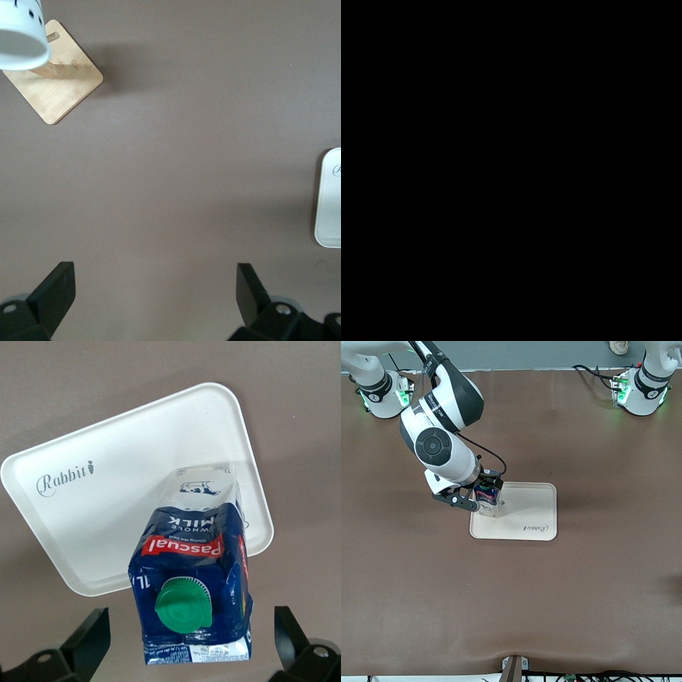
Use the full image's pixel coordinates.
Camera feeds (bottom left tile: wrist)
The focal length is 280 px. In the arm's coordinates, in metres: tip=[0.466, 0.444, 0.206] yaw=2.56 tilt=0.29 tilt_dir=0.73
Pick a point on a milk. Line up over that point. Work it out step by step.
Milk: at (194, 582)
Where the gripper would land: (191, 611)
Offset right in the image: about 0.001 m
Offset up in the image: about 0.016 m
Image right, in the arm's axes = (cos(yaw), sin(yaw)) = (cos(2.56), sin(2.56)) = (-0.836, 0.549)
Image up, in the arm's axes = (-sin(yaw), cos(yaw)) = (-0.549, -0.836)
Move = offset right * image right + offset up * image up = 0.001 * (-0.836, 0.549) + 0.016 * (-0.549, -0.836) = (-0.010, -0.013) m
Target = tip + move = (0.466, 0.444) + (-0.010, -0.013) = (0.456, 0.431) m
Distance to move = sqrt((-0.010)^2 + (-0.013)^2) = 0.016 m
Lined up to begin with (within 0.02 m)? 0.016 < 0.02, so yes
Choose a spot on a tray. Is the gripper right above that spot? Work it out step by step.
Tray: at (99, 516)
Where the gripper would land: (191, 611)
Offset right in the image: about -0.148 m
Offset up in the image: about -0.030 m (as if seen from straight overhead; perspective puts the point's pixel above the landing spot)
Image right, in the arm's axes = (cos(yaw), sin(yaw)) = (cos(2.56), sin(2.56)) = (-0.836, 0.549)
Image up, in the arm's axes = (-sin(yaw), cos(yaw)) = (-0.549, -0.836)
Move = offset right * image right + offset up * image up = -0.148 * (-0.836, 0.549) + (-0.030) * (-0.549, -0.836) = (0.140, -0.056) m
Target = tip + move = (0.466, 0.444) + (0.140, -0.056) = (0.606, 0.388) m
Distance to move = sqrt(0.140^2 + (-0.056)^2) = 0.151 m
Lined up (within 0.02 m)? 0.151 >= 0.02, so no
